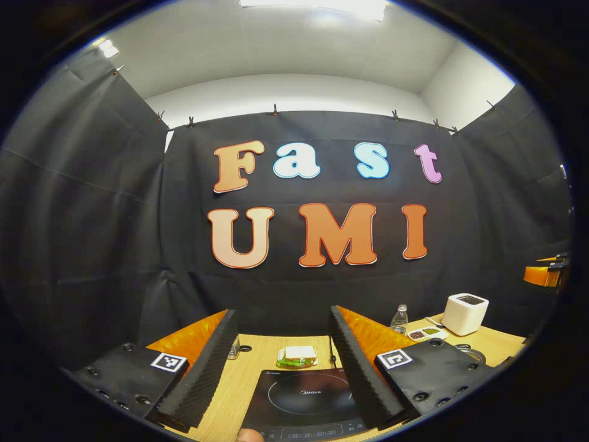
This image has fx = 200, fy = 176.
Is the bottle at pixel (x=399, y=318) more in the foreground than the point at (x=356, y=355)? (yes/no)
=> No
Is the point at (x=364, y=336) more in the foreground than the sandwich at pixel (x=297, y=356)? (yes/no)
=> Yes
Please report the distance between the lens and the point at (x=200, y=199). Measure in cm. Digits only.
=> 91.0
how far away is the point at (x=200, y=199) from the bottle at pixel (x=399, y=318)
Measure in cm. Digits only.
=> 105.7
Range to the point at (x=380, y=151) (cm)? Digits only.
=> 92.2
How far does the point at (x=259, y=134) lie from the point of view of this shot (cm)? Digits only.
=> 96.5
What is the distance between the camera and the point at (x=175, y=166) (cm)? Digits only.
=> 89.4
